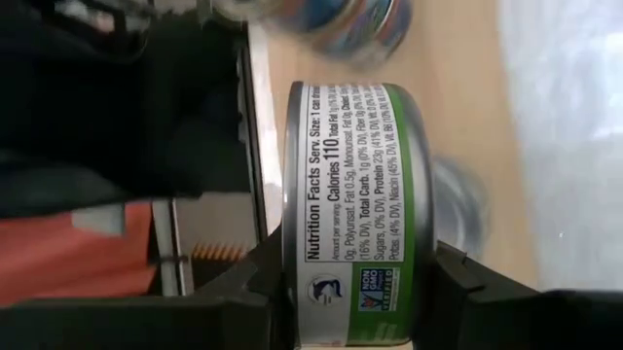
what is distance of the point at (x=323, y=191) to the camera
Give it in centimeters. About 6.9 centimeters.
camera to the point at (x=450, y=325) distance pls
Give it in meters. I'd estimate 0.067 meters.
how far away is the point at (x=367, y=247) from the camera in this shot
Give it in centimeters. I'd say 6.8 centimeters.
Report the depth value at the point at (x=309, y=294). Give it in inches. 2.8 inches or so.
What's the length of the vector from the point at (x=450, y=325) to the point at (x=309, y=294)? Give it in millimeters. Somewhere around 31 millimeters.
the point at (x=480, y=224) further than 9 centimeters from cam yep
